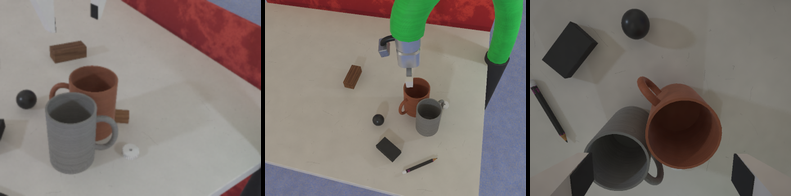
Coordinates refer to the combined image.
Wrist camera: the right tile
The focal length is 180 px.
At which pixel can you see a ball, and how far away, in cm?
(635,24), 24.7 cm

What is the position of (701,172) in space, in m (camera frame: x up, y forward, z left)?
(-0.139, 0.335, -0.077)

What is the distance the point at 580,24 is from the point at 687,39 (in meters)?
0.16

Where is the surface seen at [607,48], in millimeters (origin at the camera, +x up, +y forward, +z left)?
(76, 293, 81)

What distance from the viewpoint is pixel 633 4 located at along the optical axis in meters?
0.28

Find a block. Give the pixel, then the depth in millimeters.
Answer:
(570, 51), 274 millimeters

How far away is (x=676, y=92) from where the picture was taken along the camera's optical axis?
0.23 meters

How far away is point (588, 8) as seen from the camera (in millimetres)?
282

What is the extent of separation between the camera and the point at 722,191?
0.34 m

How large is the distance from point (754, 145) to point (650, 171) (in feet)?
0.64

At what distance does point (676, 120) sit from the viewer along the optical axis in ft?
1.02

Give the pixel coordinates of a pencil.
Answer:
[546, 108]

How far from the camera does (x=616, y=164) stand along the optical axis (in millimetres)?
265

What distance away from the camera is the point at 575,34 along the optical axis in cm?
26.9

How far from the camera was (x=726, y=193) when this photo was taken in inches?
13.52

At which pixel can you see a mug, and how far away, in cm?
(679, 126), 31.2 cm

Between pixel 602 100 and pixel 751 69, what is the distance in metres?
0.25
